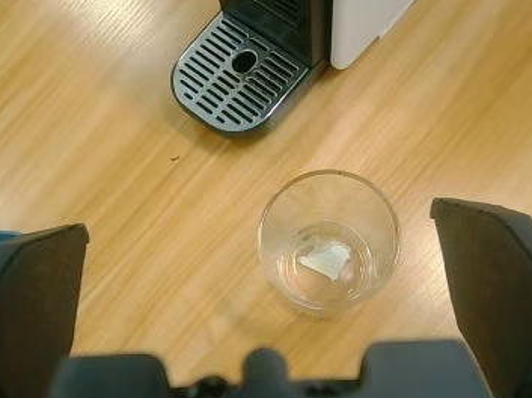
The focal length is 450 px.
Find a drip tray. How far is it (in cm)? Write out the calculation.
Position in the image: (232, 77)
Edge pixels: (206, 124), (262, 36)
Apparent size = sqrt((262 - 206)**2 + (124 - 36)**2) = 104 px
Actual size ~ 7.5 cm
Depth = focal length * actual size / apparent size = 450 * 7.5 / 104 = 32.5 cm
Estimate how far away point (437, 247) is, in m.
0.297
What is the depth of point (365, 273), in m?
0.299
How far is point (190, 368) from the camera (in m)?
0.300
